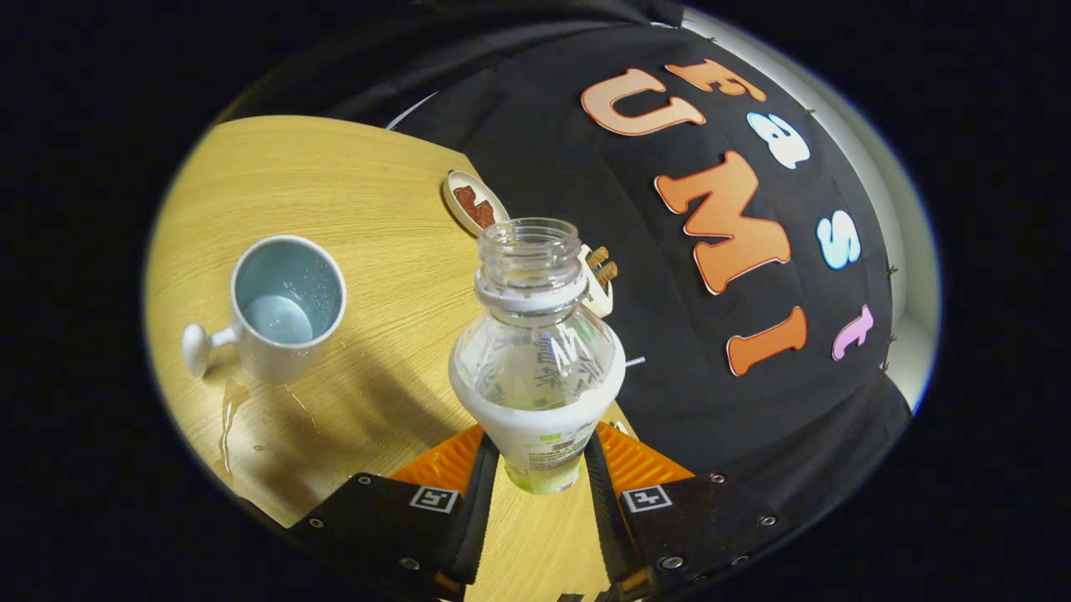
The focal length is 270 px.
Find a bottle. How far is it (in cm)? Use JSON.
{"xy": [537, 356], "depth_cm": 7.9}
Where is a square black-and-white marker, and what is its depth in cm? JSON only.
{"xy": [648, 498], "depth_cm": 6.3}
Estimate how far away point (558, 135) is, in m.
0.594
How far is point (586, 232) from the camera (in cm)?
65.6
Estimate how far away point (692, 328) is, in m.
0.641
